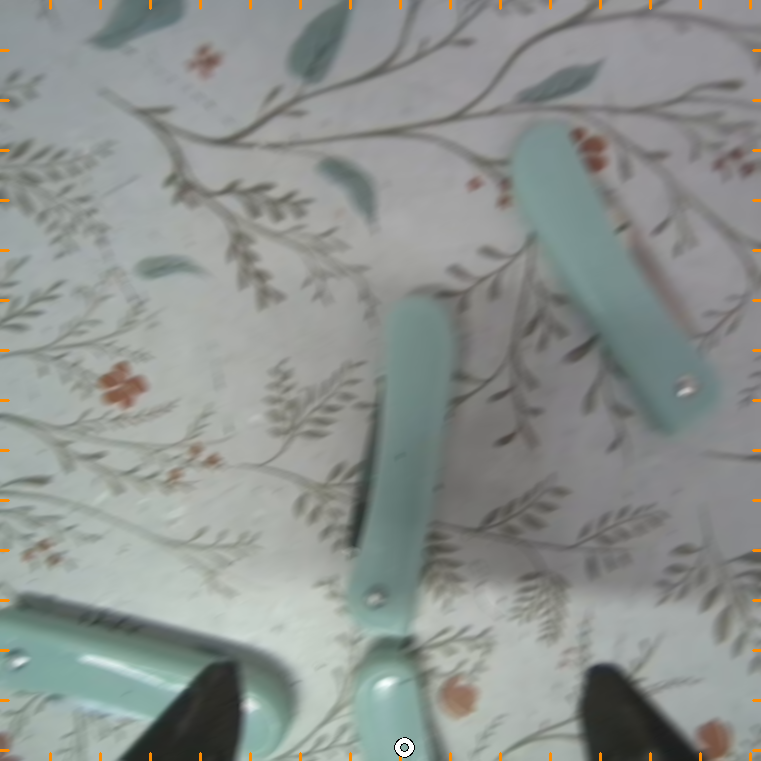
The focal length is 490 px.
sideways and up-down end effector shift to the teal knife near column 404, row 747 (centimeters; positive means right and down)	-0.3, +7.0
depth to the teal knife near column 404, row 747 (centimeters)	15.6
